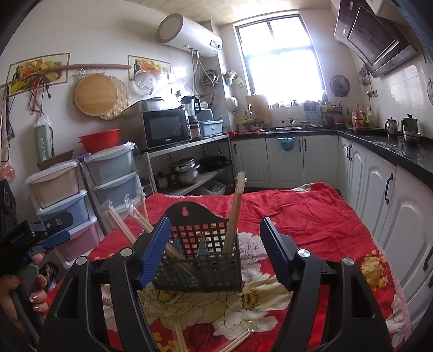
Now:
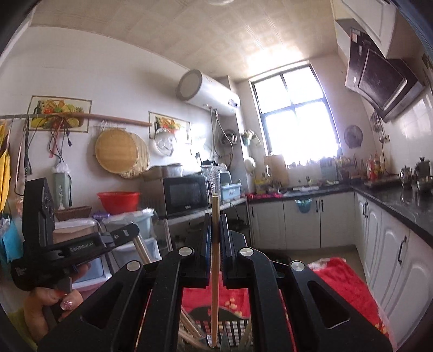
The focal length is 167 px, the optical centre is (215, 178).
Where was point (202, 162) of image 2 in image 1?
[182, 98]
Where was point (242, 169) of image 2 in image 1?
[224, 107]
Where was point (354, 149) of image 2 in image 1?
[340, 97]
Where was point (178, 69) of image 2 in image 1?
[158, 15]
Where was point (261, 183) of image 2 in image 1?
[244, 122]
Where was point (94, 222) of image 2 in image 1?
[76, 163]
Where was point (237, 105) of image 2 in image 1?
[219, 46]
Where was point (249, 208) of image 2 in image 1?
[231, 145]
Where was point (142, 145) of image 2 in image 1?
[122, 87]
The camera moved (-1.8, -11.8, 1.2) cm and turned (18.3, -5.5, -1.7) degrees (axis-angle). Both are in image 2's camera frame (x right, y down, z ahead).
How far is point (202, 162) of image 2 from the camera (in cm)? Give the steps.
Same point in image 1: (182, 98)
Lens distortion: too large to triangulate
Estimated depth ~ 159.6 cm
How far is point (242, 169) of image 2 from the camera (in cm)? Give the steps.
Same point in image 1: (224, 107)
Lens distortion: small
Corrected for the turn = (224, 107) rotated by (-18.3, 5.5, 1.7) degrees = (240, 164)
Disparity in y = 164 - 169 = -5 px, too small to triangulate
Estimated depth ~ 229.3 cm
